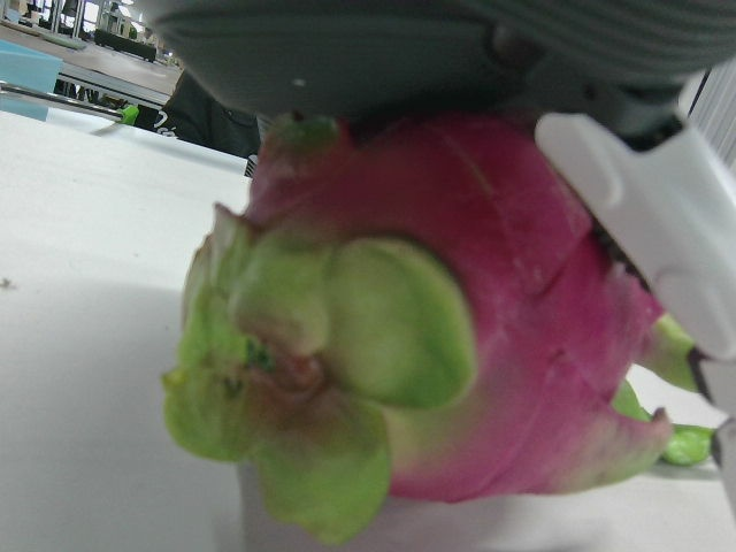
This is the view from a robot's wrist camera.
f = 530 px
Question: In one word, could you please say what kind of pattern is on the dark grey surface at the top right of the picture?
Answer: Ridged

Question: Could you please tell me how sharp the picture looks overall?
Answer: Somewhat soft and blurry

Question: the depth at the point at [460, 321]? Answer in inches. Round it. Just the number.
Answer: 3

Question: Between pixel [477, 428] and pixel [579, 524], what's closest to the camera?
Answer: pixel [477, 428]

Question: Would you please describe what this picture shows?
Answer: A pink dragon fruit with green scales is seen up close at a robot's gripper, above a white table in an indoor space.

